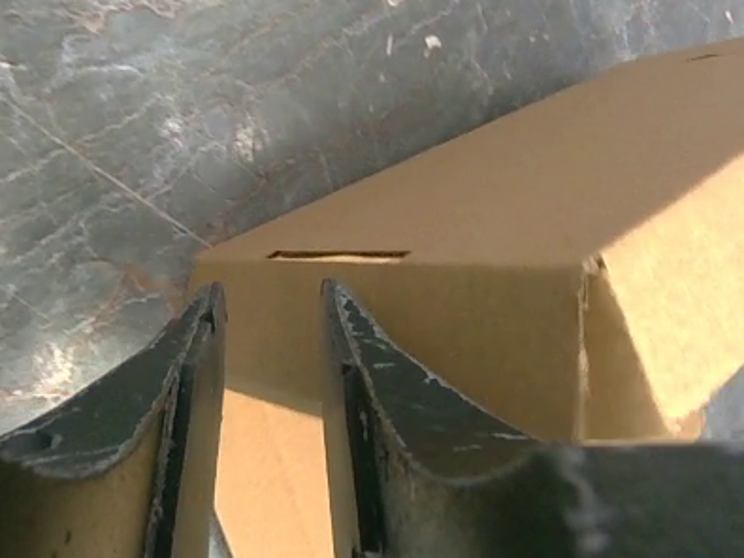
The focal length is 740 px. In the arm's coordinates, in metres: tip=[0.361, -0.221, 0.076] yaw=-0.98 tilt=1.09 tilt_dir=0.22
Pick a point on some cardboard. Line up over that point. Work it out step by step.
Cardboard: at (584, 261)
Spot straight below the gripper: (132, 299)
Gap right in the picture: about 0.014 m
Gap up in the picture: about 0.006 m
Picture right, in the arm's axes = (cos(yaw), sin(yaw)) = (cos(-0.98), sin(-0.98)) = (0.557, -0.830)
Picture up, in the arm's axes = (-sin(yaw), cos(yaw)) = (0.830, 0.557)
Move = gap right * picture right + gap up * picture up = 0.014 * (0.557, -0.830) + 0.006 * (0.830, 0.557) = (0.013, -0.008) m
Goal = tip + move = (0.361, -0.221) + (0.013, -0.008) = (0.374, -0.229) m
Length of the move = sqrt(0.013^2 + (-0.008)^2) = 0.015 m
Lined up to begin with (within 0.02 m)? 0.015 < 0.02, so yes
